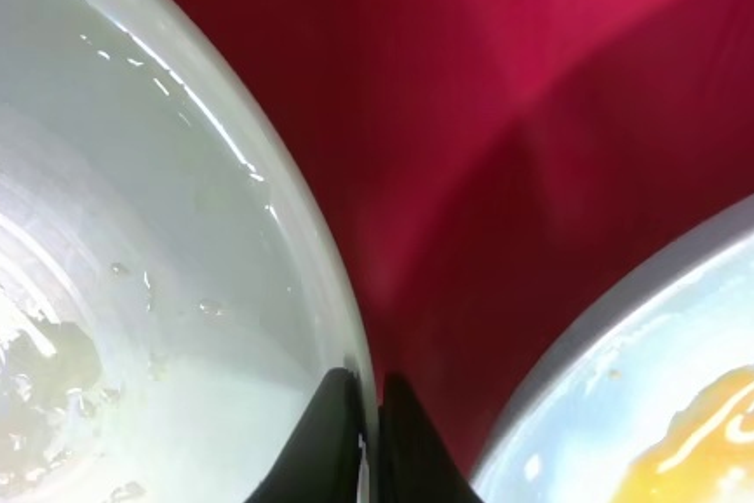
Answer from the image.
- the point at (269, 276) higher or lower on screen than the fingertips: higher
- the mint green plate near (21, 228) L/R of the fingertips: left
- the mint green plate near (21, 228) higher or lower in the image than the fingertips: higher
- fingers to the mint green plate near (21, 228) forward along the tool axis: 1.6 centimetres
